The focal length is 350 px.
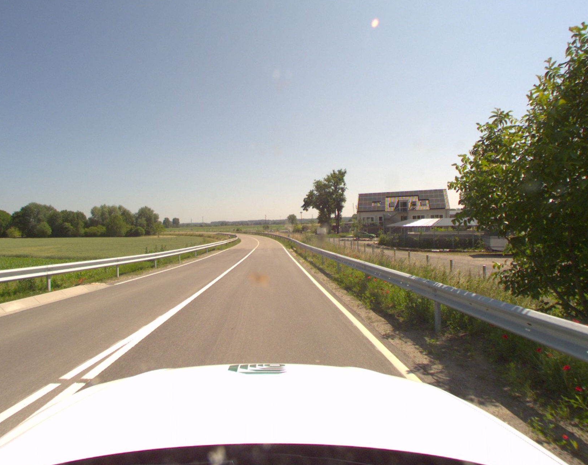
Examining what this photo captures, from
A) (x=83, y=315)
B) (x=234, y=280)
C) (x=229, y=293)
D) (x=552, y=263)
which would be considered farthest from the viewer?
(x=234, y=280)

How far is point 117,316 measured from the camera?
20.7 ft

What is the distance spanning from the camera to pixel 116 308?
23.0ft

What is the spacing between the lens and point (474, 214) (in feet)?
22.3

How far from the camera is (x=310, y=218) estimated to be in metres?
63.8

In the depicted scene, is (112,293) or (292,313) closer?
(292,313)

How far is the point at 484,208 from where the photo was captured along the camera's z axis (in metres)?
6.74

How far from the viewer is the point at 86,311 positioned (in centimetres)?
679

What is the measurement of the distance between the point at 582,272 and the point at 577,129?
6.53 feet

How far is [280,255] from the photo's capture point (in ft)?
80.2

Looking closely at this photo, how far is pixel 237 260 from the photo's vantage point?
1951 centimetres

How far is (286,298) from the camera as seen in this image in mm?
8367

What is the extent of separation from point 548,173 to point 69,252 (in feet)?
199

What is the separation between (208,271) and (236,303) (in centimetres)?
737

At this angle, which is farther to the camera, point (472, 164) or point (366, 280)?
point (366, 280)

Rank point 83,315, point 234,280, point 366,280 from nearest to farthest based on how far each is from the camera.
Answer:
point 83,315 → point 366,280 → point 234,280

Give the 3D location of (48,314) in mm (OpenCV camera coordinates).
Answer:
(-5040, 1648, 6546)

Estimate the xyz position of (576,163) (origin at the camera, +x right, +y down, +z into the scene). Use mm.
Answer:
(3675, -899, 5137)

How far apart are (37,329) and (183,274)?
317 inches

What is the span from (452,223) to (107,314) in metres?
6.75

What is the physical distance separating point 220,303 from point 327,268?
8.40m

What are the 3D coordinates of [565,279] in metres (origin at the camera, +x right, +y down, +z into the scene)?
(4.28, 0.75, 6.21)

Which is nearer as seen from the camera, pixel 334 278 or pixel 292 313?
pixel 292 313
